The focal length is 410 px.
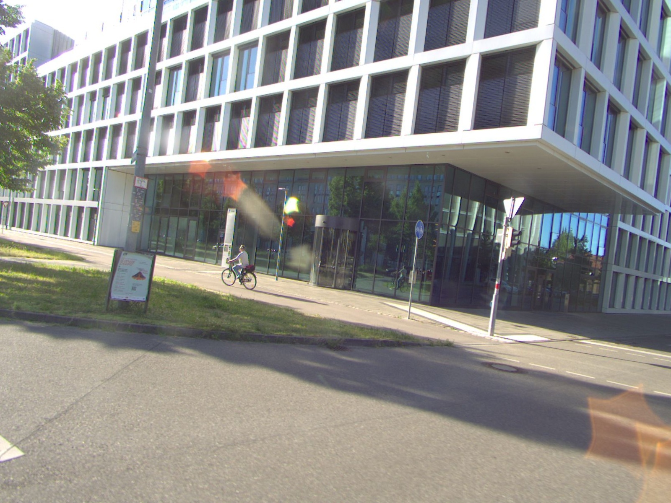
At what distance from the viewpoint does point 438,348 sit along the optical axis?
908 centimetres

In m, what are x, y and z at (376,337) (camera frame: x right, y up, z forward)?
(0.87, -1.75, 8.64)

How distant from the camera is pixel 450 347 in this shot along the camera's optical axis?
9494 millimetres

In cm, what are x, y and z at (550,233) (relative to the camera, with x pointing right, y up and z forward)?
(1364, 109, 2578)

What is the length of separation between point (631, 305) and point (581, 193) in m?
20.8

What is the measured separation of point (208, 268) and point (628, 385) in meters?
21.6

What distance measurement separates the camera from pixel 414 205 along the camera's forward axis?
155ft

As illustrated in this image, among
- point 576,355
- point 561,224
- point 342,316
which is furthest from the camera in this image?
point 561,224

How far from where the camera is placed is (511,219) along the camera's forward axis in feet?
41.5

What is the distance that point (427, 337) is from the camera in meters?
10.6

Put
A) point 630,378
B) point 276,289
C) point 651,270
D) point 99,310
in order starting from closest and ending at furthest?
point 99,310 → point 630,378 → point 276,289 → point 651,270

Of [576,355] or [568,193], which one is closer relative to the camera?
[576,355]

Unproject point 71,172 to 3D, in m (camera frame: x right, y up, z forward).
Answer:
(-25.66, 7.32, 41.35)

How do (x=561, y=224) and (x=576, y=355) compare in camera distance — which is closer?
(x=576, y=355)

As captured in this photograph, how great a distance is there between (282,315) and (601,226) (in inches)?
1168

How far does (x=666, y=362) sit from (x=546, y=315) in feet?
40.3

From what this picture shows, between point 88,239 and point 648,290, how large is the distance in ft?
172

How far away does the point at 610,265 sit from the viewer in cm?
3210

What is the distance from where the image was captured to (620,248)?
112 ft

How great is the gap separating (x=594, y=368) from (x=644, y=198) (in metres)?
17.8

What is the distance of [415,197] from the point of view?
156 feet

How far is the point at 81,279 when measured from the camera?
1219cm

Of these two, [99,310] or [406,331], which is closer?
[99,310]
